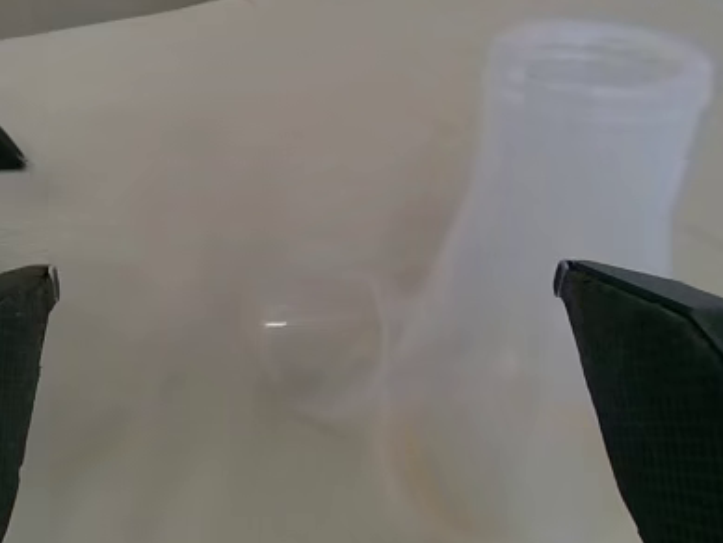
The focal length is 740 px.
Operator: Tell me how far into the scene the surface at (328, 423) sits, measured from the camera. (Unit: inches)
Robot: 9.3 inches or so.
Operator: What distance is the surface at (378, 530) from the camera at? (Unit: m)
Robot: Estimated at 0.206 metres.
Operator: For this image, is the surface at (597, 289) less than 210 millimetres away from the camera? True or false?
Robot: True.
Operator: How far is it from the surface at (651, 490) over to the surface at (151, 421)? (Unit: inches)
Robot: Looks like 7.2 inches.
